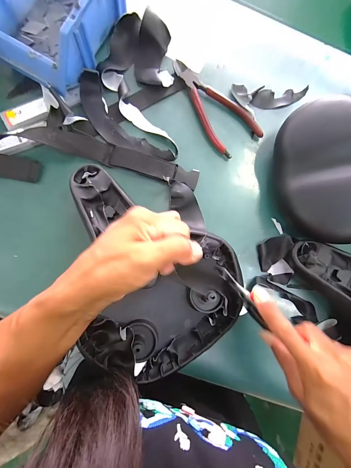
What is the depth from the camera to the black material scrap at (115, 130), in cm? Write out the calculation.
Opposite edges: (80, 75), (172, 161)
Real size across the view ≈ 16.9 cm
Size in pixels = √((172 − 80)² + (161 − 75)²) = 126 px
Focal length ≈ 240 px
Distance = focal length × real size / size in pixels = 240 × 16.9 / 126 = 32.2 cm
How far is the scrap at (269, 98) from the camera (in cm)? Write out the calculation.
Opposite edges: (230, 93), (305, 95)
Real size across the view ≈ 10.9 cm
Size in pixels = √((305 − 230)² + (95 − 93)²) = 75 px
Distance = focal length × real size / size in pixels = 240 × 10.9 / 75 = 34.9 cm
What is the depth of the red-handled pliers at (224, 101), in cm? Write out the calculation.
Opposite edges: (173, 67), (230, 156)
Real size across the view ≈ 15.2 cm
Size in pixels = √((230 − 173)² + (156 − 67)²) = 106 px
Distance = focal length × real size / size in pixels = 240 × 15.2 / 106 = 34.4 cm
